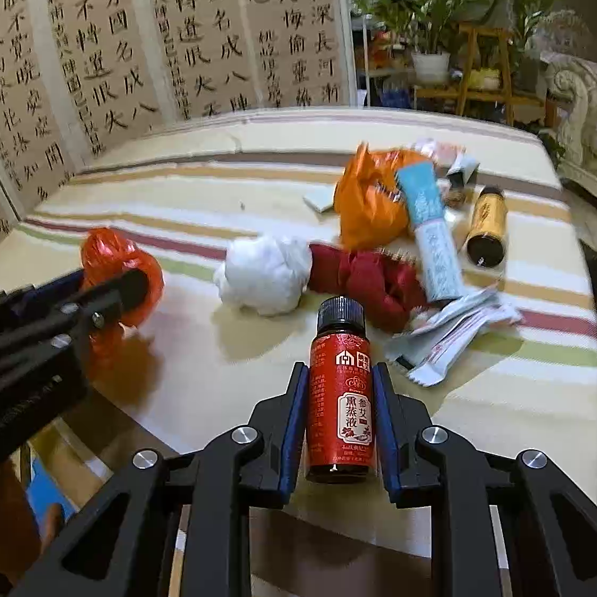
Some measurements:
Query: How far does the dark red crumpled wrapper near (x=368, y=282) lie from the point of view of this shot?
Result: 143mm
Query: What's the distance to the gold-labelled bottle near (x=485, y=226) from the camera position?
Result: 174mm
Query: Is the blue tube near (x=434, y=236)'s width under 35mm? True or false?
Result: True
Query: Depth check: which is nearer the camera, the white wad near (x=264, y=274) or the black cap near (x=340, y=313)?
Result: The black cap
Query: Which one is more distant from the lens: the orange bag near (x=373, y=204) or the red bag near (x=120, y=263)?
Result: The orange bag
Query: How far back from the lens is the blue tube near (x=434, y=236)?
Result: 167mm
